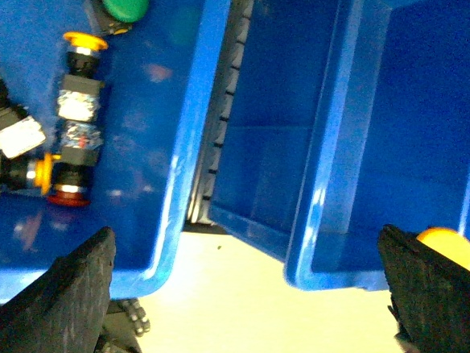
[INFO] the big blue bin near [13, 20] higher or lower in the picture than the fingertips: higher
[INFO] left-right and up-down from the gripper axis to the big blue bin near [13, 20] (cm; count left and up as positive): 17.8, 4.0
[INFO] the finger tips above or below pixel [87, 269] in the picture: above
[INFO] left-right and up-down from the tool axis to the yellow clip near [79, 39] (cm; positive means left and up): 12.1, 2.6
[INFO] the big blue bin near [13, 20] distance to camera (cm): 27.2
